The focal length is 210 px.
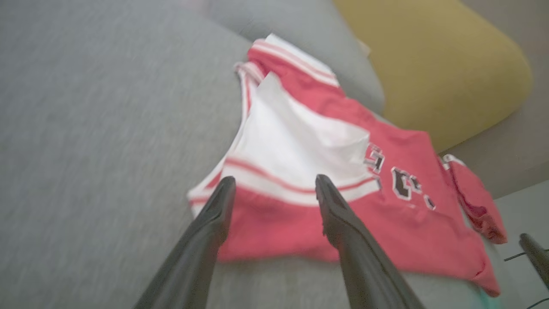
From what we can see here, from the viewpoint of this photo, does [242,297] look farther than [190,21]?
No

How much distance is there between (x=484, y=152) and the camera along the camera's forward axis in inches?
28.18

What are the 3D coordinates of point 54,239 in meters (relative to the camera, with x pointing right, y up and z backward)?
(-0.090, -0.031, -0.081)

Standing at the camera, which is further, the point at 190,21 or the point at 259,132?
the point at 190,21

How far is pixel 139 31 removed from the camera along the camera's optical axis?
16.8 cm

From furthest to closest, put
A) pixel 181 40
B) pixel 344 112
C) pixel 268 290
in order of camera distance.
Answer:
pixel 344 112 → pixel 181 40 → pixel 268 290

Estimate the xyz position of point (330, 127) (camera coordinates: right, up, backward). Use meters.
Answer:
(0.054, 0.035, -0.202)

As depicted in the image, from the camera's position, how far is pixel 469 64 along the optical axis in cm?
56.0

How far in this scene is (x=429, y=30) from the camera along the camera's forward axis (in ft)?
2.225

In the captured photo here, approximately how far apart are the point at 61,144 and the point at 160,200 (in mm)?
54

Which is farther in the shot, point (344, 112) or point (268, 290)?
point (344, 112)

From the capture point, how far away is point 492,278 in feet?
0.834

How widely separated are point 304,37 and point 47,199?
55.2cm

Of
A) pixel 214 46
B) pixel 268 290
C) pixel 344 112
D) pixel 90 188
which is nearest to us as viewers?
pixel 90 188

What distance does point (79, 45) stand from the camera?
0.130 metres

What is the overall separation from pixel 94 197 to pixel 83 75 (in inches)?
3.15

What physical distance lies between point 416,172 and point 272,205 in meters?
0.254

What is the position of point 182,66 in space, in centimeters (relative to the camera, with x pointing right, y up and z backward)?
(-7.5, 8.0, -17.0)

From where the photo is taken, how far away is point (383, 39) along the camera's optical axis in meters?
0.826

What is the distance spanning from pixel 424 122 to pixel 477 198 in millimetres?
351

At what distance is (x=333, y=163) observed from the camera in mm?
185

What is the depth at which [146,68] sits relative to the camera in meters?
0.149

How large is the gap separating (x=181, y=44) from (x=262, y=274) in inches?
7.84
